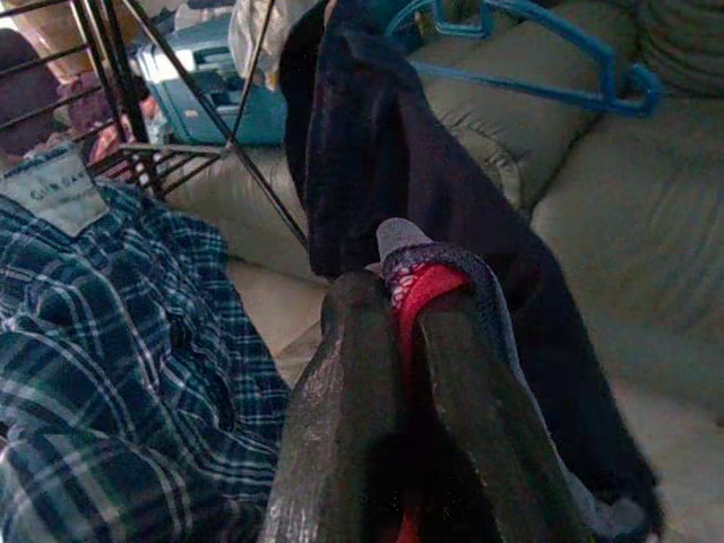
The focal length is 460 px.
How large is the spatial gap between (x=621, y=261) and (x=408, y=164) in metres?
0.455

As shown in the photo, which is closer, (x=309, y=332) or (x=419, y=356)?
(x=419, y=356)

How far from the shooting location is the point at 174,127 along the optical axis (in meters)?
1.163

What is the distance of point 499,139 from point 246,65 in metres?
0.512

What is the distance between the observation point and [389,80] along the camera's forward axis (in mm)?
240

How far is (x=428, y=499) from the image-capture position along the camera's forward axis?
66 millimetres

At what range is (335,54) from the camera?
0.796ft

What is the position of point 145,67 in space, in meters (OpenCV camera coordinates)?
(-0.525, -0.480, 1.076)

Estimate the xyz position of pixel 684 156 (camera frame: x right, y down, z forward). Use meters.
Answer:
(0.462, -0.165, 0.662)

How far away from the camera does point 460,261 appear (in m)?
0.078

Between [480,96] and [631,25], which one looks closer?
[480,96]

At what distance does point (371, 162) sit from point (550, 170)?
46.7 centimetres

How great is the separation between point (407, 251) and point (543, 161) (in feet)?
2.046

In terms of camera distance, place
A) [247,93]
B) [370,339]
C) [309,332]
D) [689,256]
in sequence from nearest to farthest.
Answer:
[370,339] → [689,256] → [247,93] → [309,332]

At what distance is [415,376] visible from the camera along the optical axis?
68mm

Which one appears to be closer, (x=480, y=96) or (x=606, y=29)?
(x=480, y=96)

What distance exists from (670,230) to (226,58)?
0.824 meters

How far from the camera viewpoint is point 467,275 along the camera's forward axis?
0.077 m

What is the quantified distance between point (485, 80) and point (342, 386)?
2.294ft

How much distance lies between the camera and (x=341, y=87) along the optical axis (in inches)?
9.76

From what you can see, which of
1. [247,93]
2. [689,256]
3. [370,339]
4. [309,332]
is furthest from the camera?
[309,332]

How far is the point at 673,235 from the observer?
1.806 feet

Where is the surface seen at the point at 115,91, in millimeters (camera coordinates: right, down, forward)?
(-514, -366, 929)
